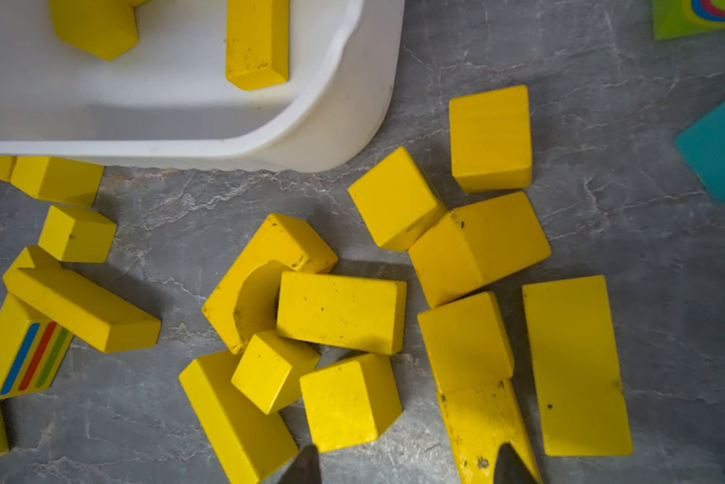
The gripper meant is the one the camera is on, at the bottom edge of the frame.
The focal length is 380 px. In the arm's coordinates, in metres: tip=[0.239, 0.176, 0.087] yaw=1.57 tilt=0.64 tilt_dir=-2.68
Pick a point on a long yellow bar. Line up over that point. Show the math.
Long yellow bar: pixel (473, 434)
Spot straight below the gripper: (452, 405)
Gap right in the picture ≈ 0.008 m
Gap up in the picture ≈ -0.010 m
Picture right, in the arm's axes = (cos(yaw), sin(yaw)) = (cos(1.57), sin(1.57)) = (0.001, 1.000)
Picture up, in the arm's axes = (-sin(yaw), cos(yaw)) = (-1.000, 0.001)
Move = gap right * picture right + gap up * picture up = 0.008 * (0.001, 1.000) + (-0.010) * (-1.000, 0.001) = (0.010, 0.008) m
New position = tip + move = (0.239, 0.176) + (0.010, 0.008) = (0.249, 0.184) m
Length of the move = sqrt(0.010^2 + 0.008^2) = 0.013 m
Lined up to begin with (within 0.02 m)? 0.013 < 0.02, so yes
